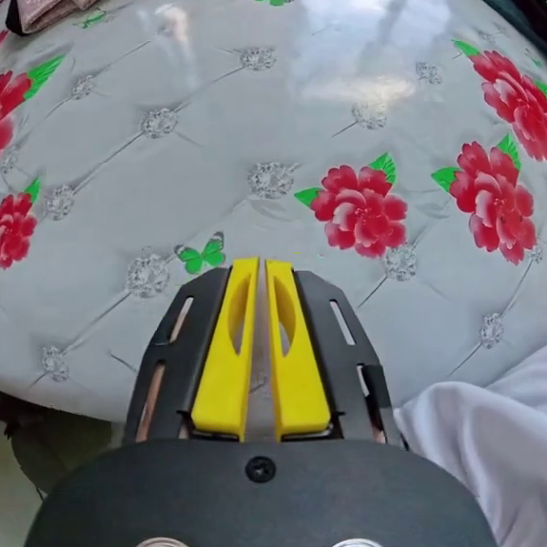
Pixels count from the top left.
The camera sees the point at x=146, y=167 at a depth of 20.2 cm.
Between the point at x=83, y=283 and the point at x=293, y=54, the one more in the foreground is the point at x=83, y=283.
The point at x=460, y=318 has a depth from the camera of 20.1 cm.
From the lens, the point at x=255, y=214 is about 20.4 cm away.
